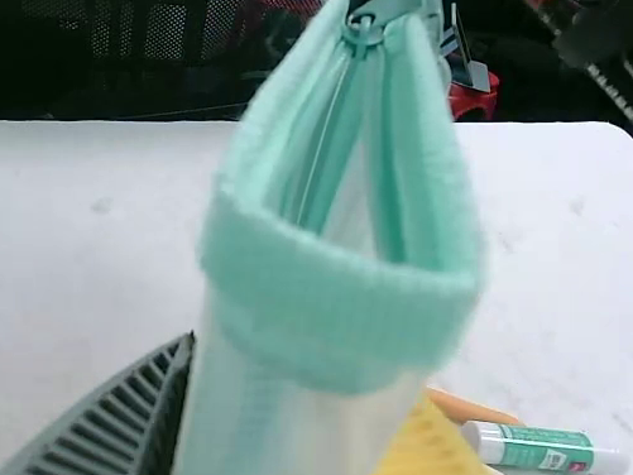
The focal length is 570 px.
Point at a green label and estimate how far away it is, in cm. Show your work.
Pixel: (545, 449)
Opposite edges: (544, 469), (547, 430)
Size in the image = sqrt((547 - 544)^2 + (469 - 430)^2) = 39 px
Actual size ≈ 1.9 cm
Distance from the camera = focal length * actual size / size in the image = 570 * 1.9 / 39 = 27.8 cm
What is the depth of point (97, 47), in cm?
63.5
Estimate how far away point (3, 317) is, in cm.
32.7
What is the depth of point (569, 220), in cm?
49.0
